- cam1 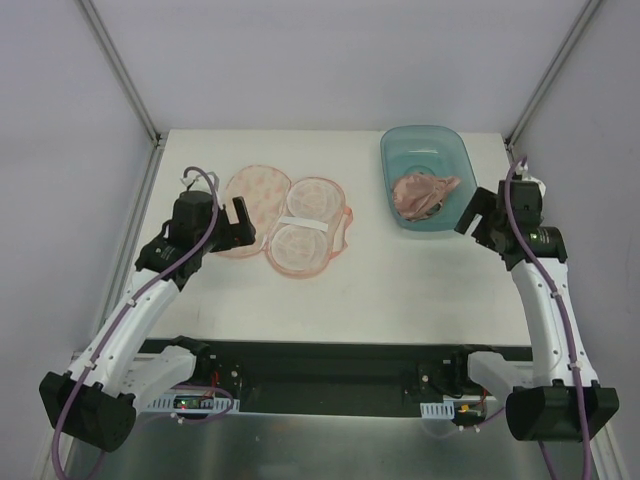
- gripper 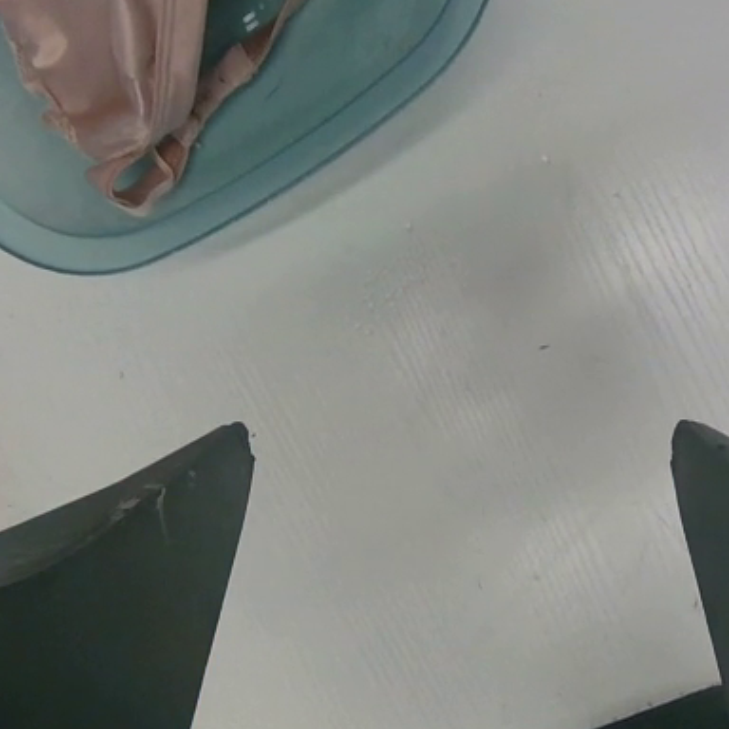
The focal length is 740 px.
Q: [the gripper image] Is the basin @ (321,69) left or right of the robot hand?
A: left
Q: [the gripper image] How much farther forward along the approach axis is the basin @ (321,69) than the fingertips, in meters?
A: 0.239 m
